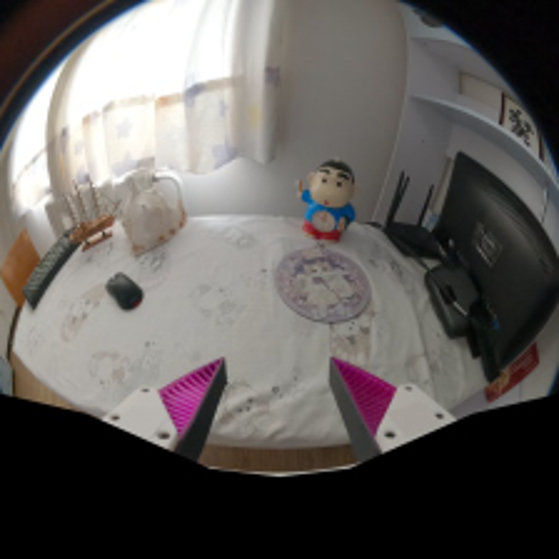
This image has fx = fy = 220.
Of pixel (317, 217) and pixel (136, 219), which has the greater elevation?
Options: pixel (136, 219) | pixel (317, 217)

pixel (136, 219)

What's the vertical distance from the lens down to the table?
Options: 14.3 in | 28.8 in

14.3 in

